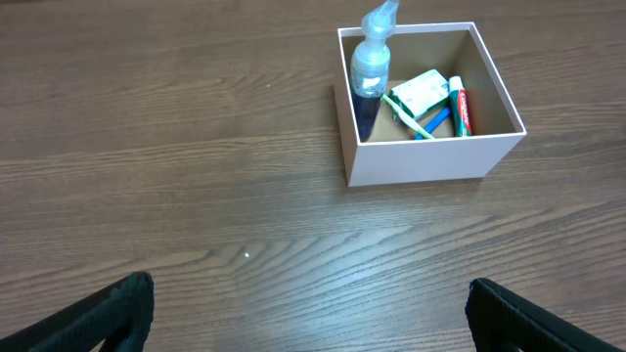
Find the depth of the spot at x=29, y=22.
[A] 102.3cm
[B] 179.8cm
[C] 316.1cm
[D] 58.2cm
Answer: D
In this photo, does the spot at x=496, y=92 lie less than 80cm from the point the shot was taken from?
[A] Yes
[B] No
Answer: A
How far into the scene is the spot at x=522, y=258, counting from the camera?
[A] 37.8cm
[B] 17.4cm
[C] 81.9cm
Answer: A
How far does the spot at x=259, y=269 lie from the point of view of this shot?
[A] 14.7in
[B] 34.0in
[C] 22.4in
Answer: A
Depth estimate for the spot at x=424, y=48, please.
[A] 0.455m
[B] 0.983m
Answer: A
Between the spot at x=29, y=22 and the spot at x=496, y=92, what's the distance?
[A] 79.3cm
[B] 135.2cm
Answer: A
